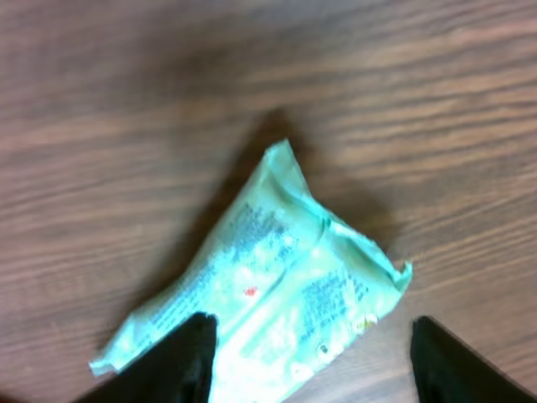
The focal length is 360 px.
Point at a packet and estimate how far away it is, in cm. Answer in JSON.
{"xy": [294, 280], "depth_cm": 13.3}
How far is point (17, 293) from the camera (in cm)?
14.6
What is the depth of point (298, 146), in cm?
13.9
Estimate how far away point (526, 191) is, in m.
0.163
